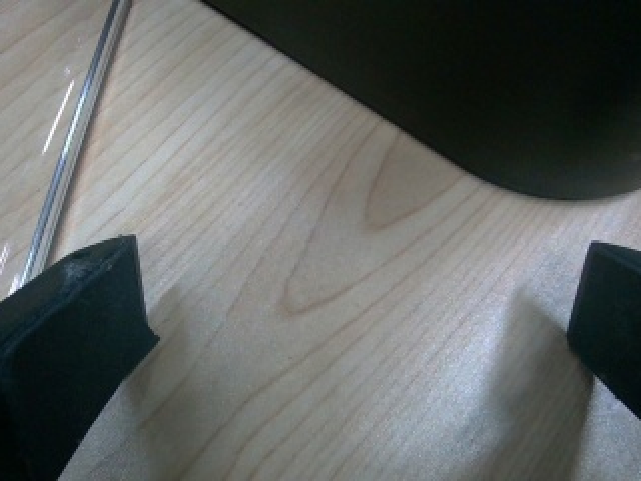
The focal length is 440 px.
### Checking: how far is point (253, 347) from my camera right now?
3.7 inches

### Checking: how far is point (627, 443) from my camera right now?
3.4 inches

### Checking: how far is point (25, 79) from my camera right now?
4.9 inches

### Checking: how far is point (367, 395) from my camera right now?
3.5 inches

